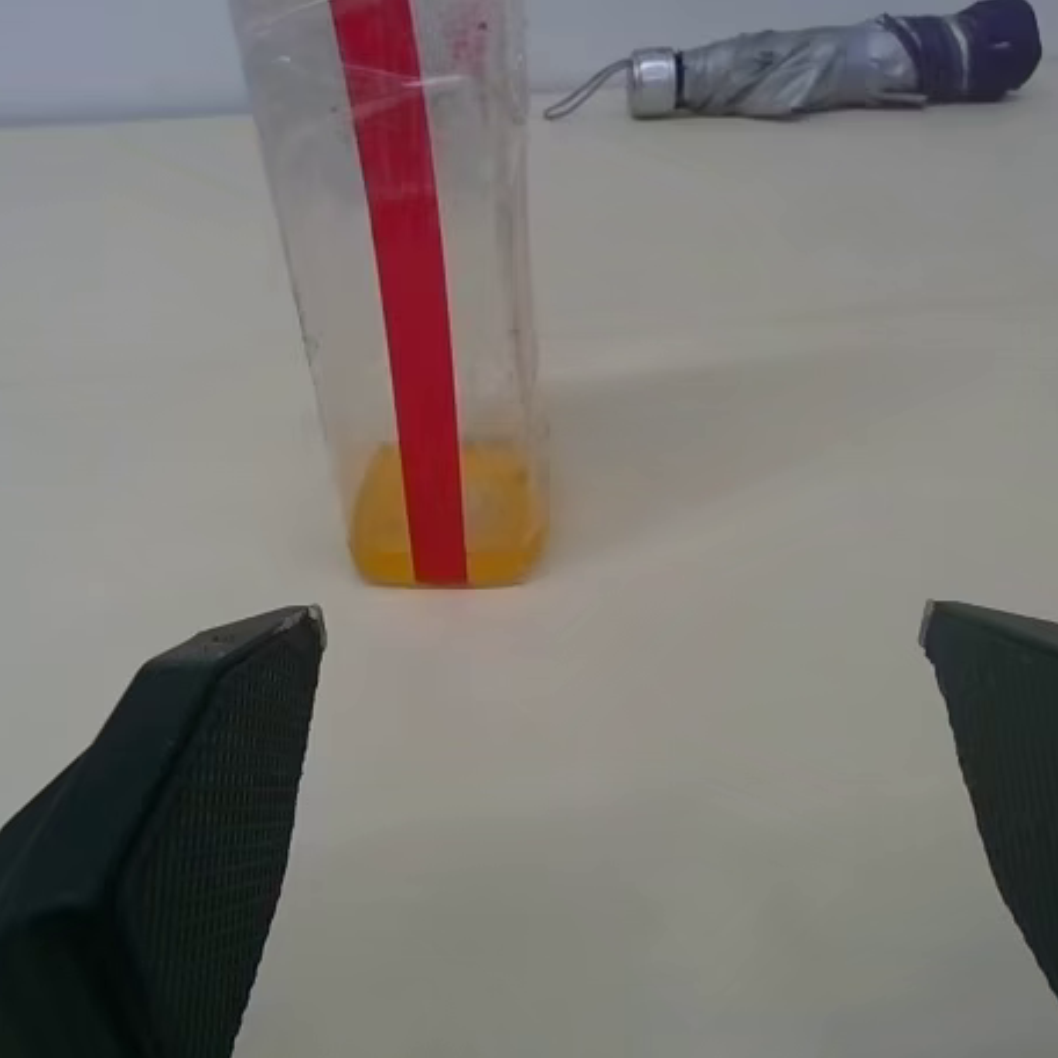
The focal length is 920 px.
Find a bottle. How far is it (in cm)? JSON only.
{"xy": [388, 98], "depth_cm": 15.2}
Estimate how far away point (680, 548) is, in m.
0.213
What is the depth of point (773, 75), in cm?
51.8
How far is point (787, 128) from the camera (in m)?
0.514
